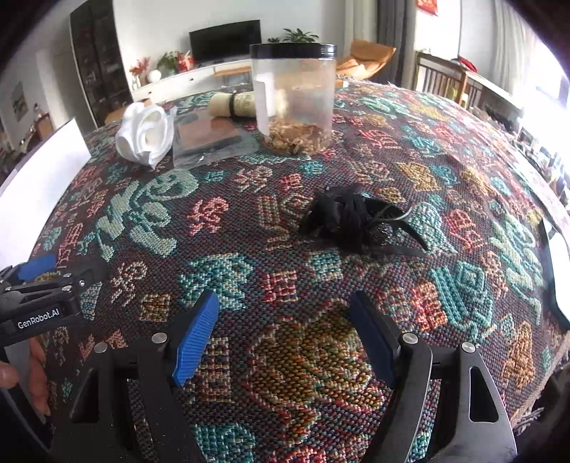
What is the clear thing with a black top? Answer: It is a clear jar with a black lid.
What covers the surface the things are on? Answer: A dark, multicolored patterned cloth
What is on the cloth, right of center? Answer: A black claw hair clip
What's the z-distance of the black lid located at <293, 51> from the camera, in centimeters? Format: JSON Answer: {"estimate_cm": 13.4}
